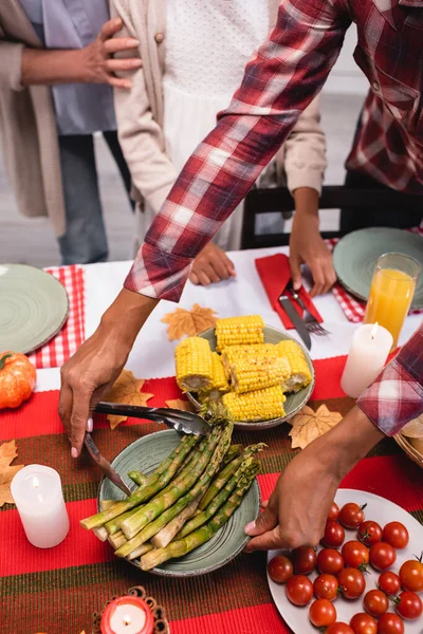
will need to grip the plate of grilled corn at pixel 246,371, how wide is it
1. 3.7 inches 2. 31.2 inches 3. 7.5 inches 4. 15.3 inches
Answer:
3
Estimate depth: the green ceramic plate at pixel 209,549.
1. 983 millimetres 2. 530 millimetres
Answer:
1
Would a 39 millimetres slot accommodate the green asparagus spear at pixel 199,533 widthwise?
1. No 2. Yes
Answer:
2
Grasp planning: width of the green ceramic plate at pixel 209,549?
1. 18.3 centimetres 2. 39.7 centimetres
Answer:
1
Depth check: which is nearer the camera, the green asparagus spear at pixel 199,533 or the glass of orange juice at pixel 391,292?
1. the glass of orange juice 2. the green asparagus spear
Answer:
2
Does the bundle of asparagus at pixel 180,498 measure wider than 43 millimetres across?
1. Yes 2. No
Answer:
1
